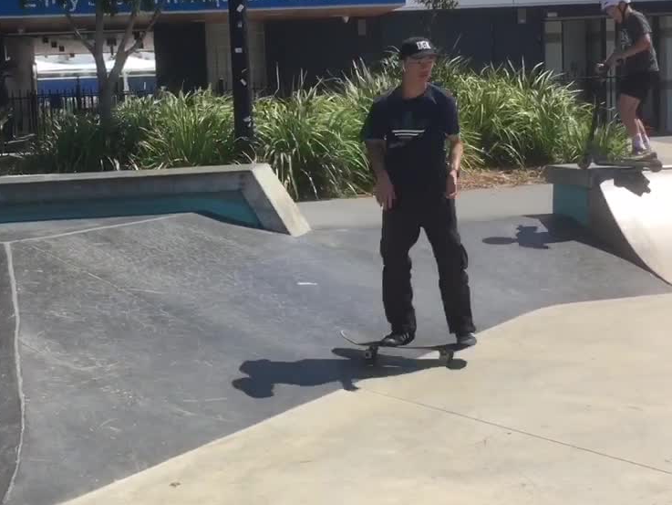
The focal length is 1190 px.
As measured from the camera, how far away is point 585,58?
85.8 feet

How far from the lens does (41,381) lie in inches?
245

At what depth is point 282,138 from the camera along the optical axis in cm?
1293

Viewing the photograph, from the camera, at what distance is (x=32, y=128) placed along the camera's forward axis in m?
16.8

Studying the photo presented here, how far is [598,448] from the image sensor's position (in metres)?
5.58

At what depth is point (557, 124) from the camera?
14.4m

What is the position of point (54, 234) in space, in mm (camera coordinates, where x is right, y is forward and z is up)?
(-1958, 8319, 127)

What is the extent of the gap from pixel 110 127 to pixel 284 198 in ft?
15.5

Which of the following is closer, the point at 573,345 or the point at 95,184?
the point at 573,345

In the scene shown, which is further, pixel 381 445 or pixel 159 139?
pixel 159 139

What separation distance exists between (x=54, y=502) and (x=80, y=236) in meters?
3.36

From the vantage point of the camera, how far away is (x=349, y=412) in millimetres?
6255

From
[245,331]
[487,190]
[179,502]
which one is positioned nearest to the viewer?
[179,502]

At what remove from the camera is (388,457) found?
557cm

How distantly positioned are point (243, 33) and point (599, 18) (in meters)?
15.5

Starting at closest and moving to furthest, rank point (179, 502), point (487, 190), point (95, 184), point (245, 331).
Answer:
point (179, 502)
point (245, 331)
point (95, 184)
point (487, 190)

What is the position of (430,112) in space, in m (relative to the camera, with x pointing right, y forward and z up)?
(0.55, 6.92, 0.81)

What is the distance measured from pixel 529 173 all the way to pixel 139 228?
6.38 metres

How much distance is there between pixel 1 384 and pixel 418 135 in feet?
8.79

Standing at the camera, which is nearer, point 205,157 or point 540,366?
point 540,366

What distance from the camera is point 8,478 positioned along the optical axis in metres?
5.27

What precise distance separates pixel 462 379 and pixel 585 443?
1.22 meters

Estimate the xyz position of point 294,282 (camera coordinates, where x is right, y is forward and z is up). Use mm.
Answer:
(-286, 8312, -210)
